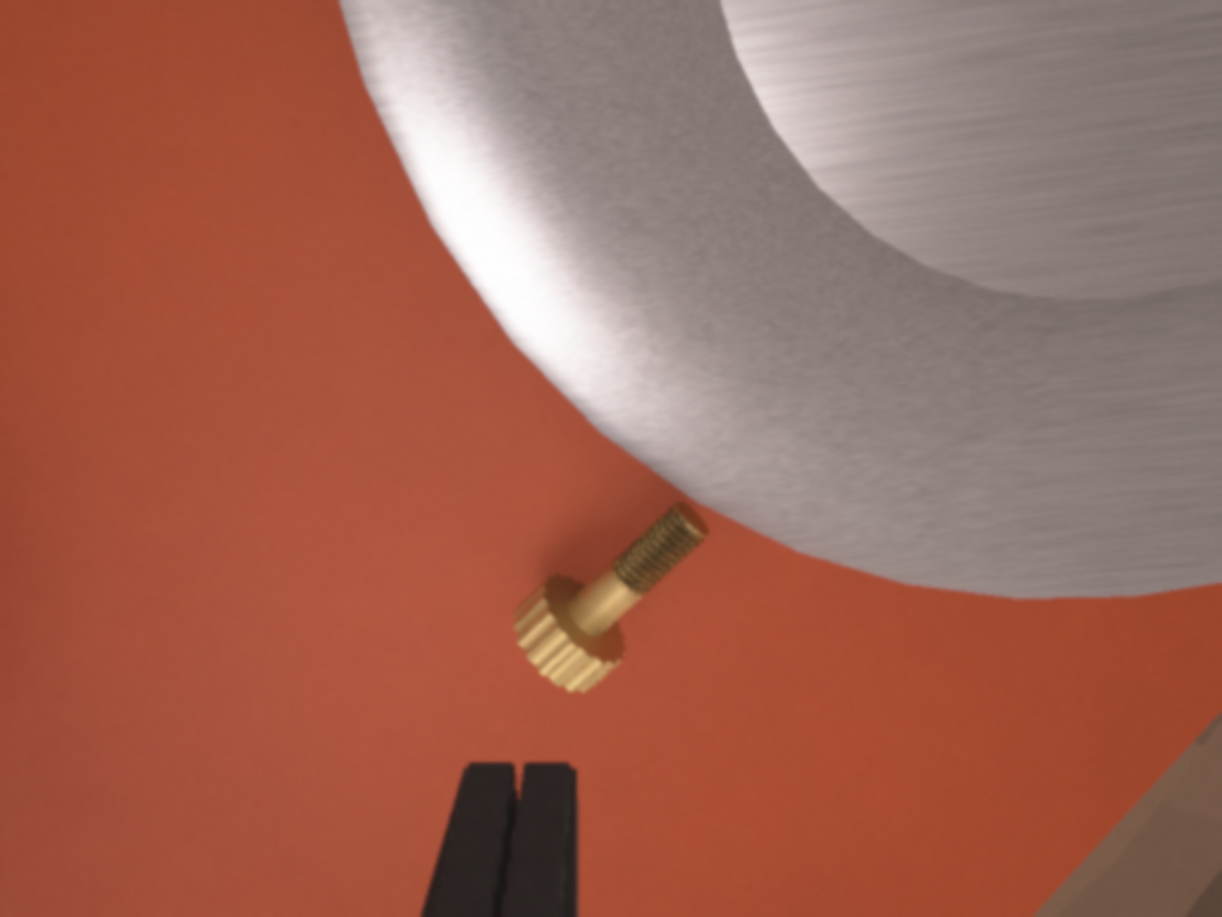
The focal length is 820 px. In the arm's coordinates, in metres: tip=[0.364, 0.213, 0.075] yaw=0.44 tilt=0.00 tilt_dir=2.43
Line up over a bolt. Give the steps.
Bolt: pixel (581, 619)
Going straight down, the gripper lands at: (548, 610)
Error right in the picture: about 0.007 m
Error up in the picture: about 0.007 m
Picture right, in the arm's axes = (cos(yaw), sin(yaw)) = (cos(0.44), sin(0.44)) = (0.905, 0.426)
Picture up, in the arm's axes = (-sin(yaw), cos(yaw)) = (-0.426, 0.905)
Move = error right * picture right + error up * picture up = 0.007 * (0.905, 0.426) + 0.007 * (-0.426, 0.905) = (0.003, 0.009) m
Target = tip + move = (0.364, 0.213) + (0.003, 0.009) = (0.367, 0.222) m
Distance to move = sqrt(0.003^2 + 0.009^2) = 0.009 m
Lined up before the move (within 0.02 m)? 0.009 < 0.02, so yes
